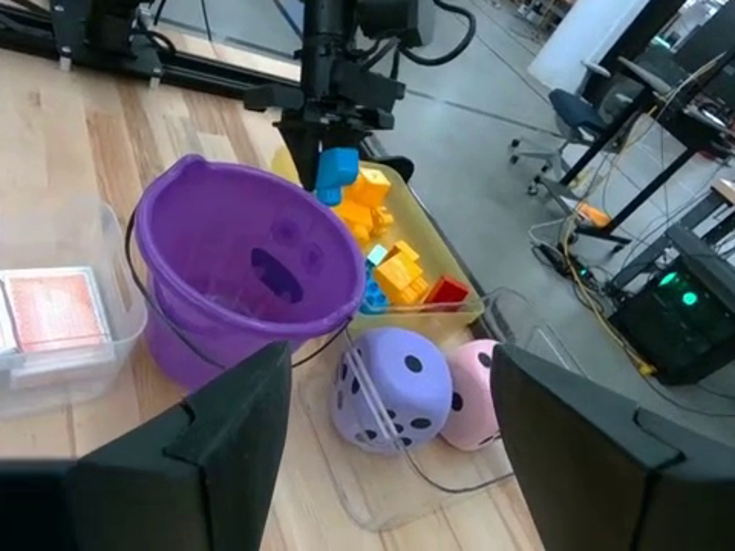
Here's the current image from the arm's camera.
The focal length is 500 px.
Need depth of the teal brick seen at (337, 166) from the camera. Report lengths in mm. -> 533 mm
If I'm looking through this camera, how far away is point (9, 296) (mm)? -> 344 mm
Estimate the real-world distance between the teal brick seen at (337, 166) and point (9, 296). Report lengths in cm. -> 32.2 cm
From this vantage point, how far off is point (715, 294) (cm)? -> 250.6 cm
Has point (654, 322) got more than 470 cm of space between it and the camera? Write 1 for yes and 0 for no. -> 0
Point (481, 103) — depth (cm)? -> 472.4 cm
